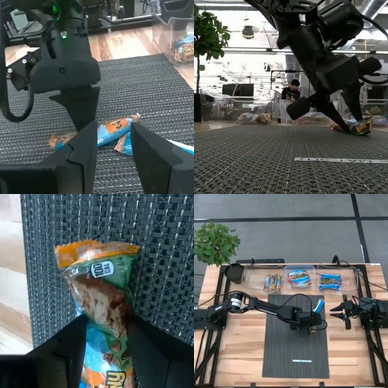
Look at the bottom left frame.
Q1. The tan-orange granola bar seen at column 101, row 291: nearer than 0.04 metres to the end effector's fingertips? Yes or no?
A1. yes

